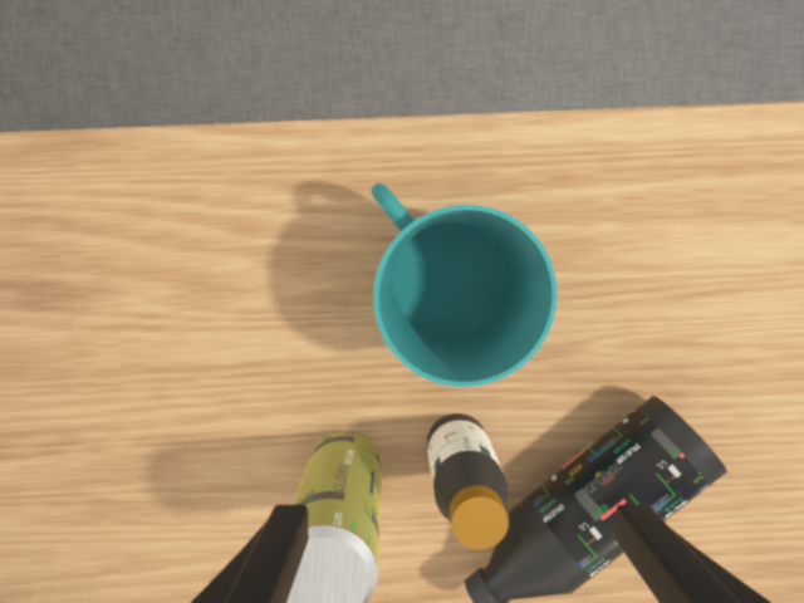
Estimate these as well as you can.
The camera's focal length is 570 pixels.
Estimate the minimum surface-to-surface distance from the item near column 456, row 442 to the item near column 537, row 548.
1.2in.
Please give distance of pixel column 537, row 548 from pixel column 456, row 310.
6.3in.
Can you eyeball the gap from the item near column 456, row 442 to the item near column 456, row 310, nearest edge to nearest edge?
1.9in.
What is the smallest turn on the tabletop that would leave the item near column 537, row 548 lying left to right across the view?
41°.
